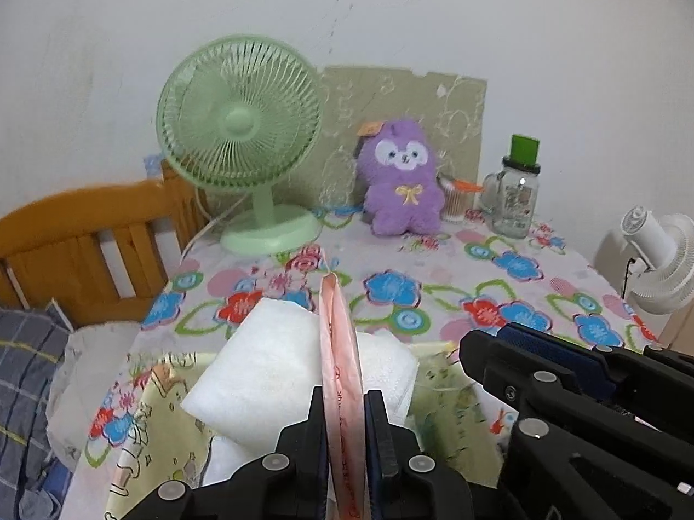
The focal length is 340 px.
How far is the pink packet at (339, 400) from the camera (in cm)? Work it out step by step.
Actual size ≈ 1.2 cm
Edge pixels: (323, 402), (362, 399)
Size in the image = √((362 - 323)² + (402 - 399)²) = 39 px
Depth = focal length × actual size / size in the image = 340 × 1.2 / 39 = 10.5 cm
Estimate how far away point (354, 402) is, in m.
0.100
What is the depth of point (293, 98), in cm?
35.1
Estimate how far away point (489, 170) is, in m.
0.619
